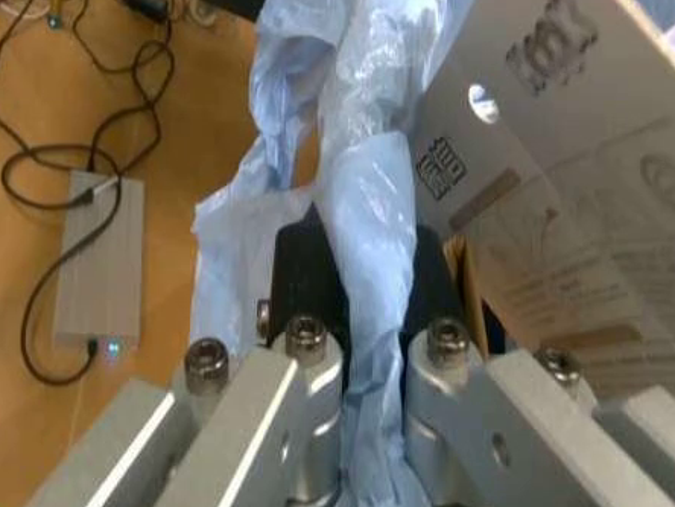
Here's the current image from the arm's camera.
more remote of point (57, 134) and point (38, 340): point (57, 134)
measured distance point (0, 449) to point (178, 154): 535 mm
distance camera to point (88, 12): 1096 mm
